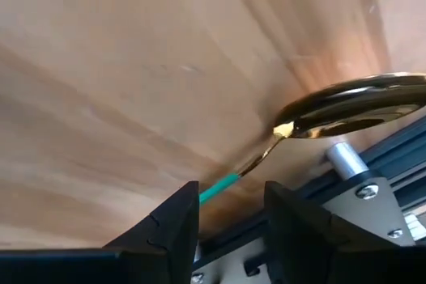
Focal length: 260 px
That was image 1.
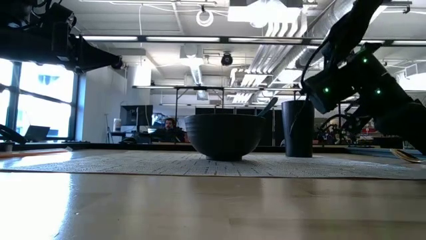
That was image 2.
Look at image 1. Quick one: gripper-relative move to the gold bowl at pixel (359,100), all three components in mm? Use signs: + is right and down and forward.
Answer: 37, -40, -14
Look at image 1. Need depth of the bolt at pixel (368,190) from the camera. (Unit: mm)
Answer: 117
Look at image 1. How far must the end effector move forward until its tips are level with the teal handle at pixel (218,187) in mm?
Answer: 15
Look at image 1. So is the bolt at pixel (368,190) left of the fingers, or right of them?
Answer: right
